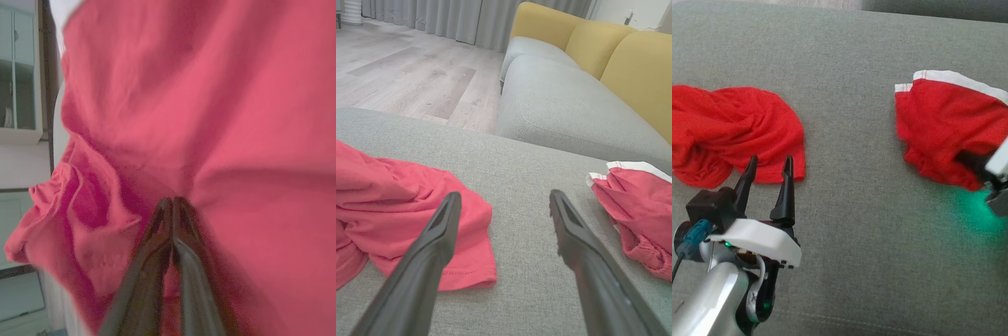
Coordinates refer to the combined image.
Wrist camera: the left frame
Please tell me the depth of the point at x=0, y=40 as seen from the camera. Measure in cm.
177.6
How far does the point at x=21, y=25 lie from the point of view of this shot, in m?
1.858
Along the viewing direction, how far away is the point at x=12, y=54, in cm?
182.3
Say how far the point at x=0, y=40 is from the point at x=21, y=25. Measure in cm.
20.1
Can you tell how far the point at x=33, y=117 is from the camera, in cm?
187.8
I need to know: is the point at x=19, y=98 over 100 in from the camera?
no
